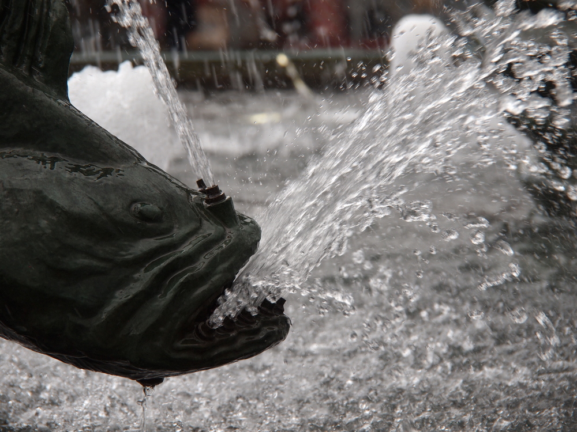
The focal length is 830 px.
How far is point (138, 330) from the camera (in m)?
0.932
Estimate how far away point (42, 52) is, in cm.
97.8
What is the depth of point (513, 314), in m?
1.440
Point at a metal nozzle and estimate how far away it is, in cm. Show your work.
Position in the image: (218, 204)
Opposite edges: (198, 180), (236, 224)
Span in pixels = √((236 - 198)² + (224 - 180)²) = 58 px
True span ≈ 7.0 cm
Distance = focal length × true span / span in pixels = 830 × 7.0 / 58 = 100.2 cm
